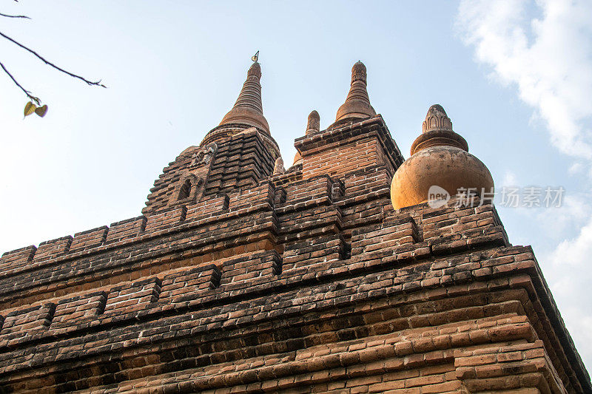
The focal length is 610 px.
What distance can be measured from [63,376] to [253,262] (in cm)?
216

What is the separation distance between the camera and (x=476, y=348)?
4.61 meters

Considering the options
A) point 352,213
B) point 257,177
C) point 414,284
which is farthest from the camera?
point 257,177

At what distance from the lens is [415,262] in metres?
5.41

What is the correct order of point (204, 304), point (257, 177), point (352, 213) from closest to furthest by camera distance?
point (204, 304) < point (352, 213) < point (257, 177)

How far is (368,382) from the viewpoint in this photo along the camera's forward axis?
189 inches

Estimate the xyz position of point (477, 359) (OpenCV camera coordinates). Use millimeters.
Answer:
(1317, 1180, 4449)

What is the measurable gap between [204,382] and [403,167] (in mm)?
2941

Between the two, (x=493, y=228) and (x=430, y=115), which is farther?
(x=430, y=115)

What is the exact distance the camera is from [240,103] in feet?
63.3

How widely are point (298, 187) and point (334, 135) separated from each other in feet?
7.88

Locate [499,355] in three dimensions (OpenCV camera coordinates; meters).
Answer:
(1.46, 1.14, 4.42)

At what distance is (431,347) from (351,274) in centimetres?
111

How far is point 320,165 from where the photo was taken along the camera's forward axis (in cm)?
1007

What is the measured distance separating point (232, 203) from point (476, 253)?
3.98m

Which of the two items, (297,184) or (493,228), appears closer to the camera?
(493,228)

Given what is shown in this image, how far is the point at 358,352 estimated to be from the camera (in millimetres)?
4945

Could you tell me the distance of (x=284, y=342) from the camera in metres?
5.34

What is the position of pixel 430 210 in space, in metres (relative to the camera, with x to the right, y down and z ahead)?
(1.32, 0.13, 6.04)

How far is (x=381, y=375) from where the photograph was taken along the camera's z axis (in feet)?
15.8

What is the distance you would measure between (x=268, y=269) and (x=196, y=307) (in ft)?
2.64

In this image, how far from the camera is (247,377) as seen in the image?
522 cm

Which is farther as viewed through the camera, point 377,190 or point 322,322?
point 377,190
